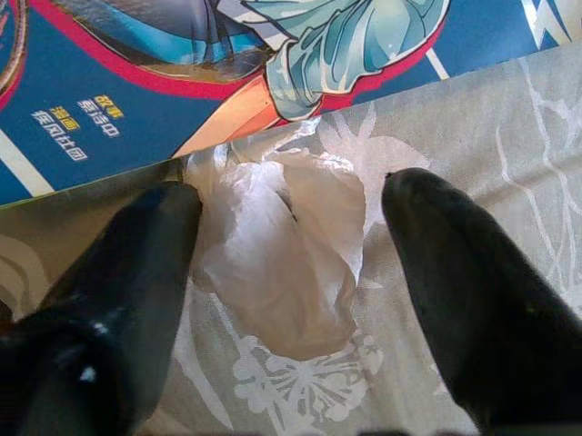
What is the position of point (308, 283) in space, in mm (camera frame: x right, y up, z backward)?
(5, -18, -98)

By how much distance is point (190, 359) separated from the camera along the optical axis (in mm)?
124

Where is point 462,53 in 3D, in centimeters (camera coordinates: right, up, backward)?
(5.4, 5.2, -11.4)

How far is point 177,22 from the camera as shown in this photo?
8.4cm

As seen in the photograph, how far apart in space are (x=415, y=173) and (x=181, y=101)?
0.062 metres

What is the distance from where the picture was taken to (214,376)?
12.9cm

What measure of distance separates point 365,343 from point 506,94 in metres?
0.113

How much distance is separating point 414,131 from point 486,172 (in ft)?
0.128

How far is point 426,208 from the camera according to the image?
0.258 feet

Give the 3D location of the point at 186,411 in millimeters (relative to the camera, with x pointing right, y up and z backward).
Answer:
(-37, -71, -132)

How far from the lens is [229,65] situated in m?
0.092

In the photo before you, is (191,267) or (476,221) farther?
(191,267)

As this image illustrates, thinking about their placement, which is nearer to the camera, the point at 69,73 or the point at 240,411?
the point at 69,73

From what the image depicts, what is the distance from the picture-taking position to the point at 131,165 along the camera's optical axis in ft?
0.285

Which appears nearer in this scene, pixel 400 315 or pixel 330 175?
pixel 330 175

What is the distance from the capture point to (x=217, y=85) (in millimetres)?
91

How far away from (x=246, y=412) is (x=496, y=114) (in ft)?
0.491

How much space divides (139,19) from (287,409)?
0.457 feet

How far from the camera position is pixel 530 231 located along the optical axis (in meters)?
0.159

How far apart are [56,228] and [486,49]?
5.58 inches

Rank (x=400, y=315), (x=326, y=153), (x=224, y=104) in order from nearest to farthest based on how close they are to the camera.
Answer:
(x=224, y=104), (x=326, y=153), (x=400, y=315)

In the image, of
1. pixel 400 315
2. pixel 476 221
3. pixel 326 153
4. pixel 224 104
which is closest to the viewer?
pixel 476 221

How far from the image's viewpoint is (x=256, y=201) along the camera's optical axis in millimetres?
99
